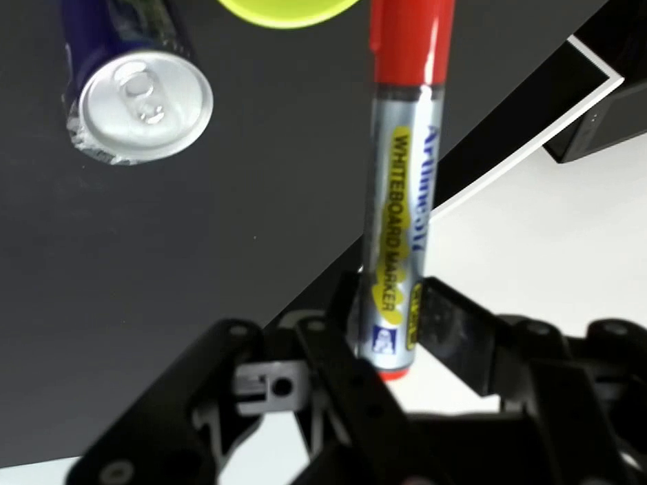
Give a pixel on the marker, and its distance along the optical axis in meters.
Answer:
(404, 187), 0.134 m
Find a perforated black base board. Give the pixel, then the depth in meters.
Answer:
Perforated black base board not visible
